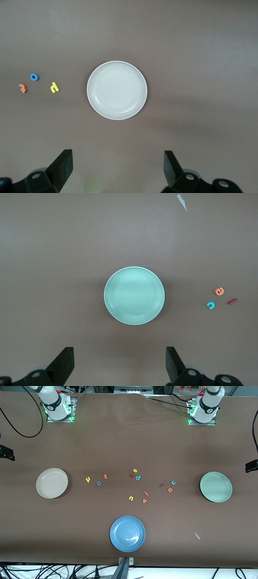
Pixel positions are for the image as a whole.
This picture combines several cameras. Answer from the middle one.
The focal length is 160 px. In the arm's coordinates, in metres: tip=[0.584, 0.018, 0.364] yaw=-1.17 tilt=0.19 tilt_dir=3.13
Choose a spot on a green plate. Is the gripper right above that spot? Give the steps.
Green plate: pixel (134, 295)
Spot straight below the gripper: (135, 281)
Error right in the image ≈ -0.004 m
Error up in the image ≈ -0.047 m
Image right, in the arm's axes = (cos(yaw), sin(yaw)) = (cos(-1.17), sin(-1.17)) = (0.390, -0.921)
Image up, in the arm's axes = (-sin(yaw), cos(yaw)) = (0.921, 0.390)
Move = error right × image right + error up × image up = -0.004 × (0.390, -0.921) + (-0.047) × (0.921, 0.390) = (-0.045, -0.015) m
Goal = tip + move = (0.584, 0.018) + (-0.045, -0.015) = (0.539, 0.003) m
Distance to move = √((-0.045)² + (-0.015)²) = 0.047 m
Lined up (within 0.02 m)? 0.047 ≥ 0.02, so no
